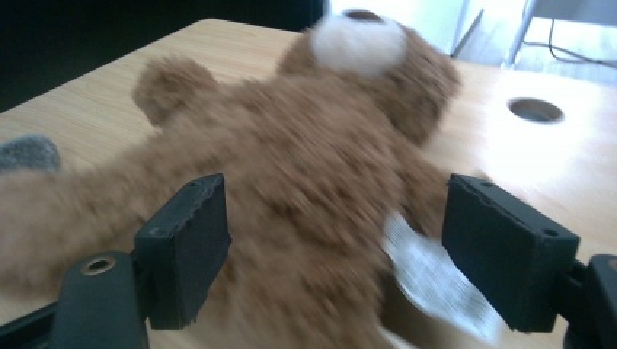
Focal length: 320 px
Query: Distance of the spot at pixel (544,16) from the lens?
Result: 148.4 cm
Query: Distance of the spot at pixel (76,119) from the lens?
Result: 36.5 cm
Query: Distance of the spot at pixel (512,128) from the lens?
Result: 30.2 cm
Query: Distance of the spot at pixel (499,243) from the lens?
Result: 7.4 cm
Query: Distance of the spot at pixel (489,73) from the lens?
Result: 38.2 cm
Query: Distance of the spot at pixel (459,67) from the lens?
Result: 39.7 cm
